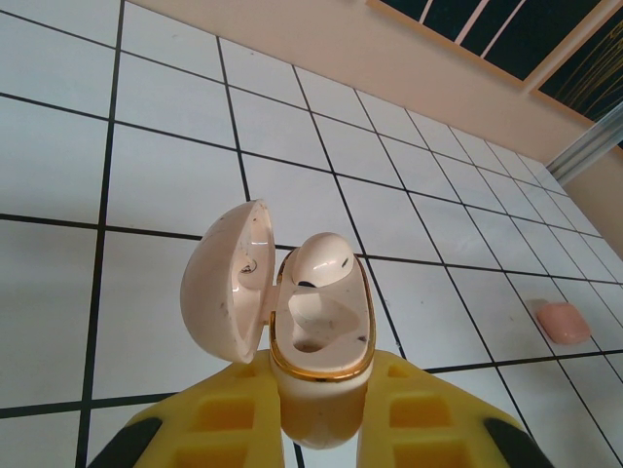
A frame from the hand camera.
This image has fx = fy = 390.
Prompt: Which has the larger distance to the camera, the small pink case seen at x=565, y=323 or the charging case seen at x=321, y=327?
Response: The small pink case.

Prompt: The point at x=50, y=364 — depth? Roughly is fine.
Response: 7 in.

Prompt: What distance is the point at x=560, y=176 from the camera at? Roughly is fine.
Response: 32 in.

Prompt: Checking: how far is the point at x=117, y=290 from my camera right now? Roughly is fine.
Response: 8 in.

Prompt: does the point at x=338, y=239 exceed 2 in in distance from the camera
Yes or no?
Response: Yes.

